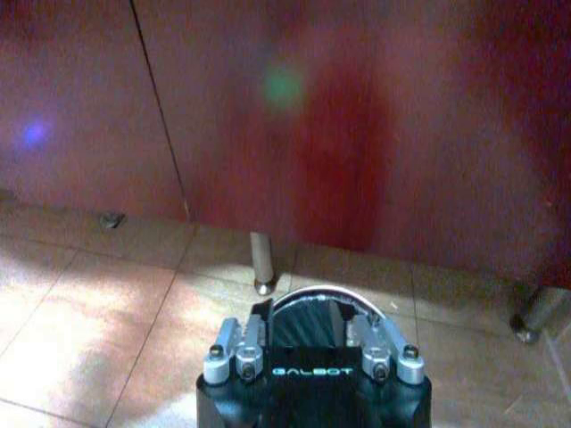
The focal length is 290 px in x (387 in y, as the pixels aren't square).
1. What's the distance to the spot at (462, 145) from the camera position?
0.392 meters.
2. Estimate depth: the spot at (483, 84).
0.347 meters.
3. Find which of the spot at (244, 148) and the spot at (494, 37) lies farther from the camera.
The spot at (244, 148).
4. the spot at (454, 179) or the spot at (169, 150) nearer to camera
The spot at (454, 179).
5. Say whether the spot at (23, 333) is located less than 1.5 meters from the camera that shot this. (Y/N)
Y.
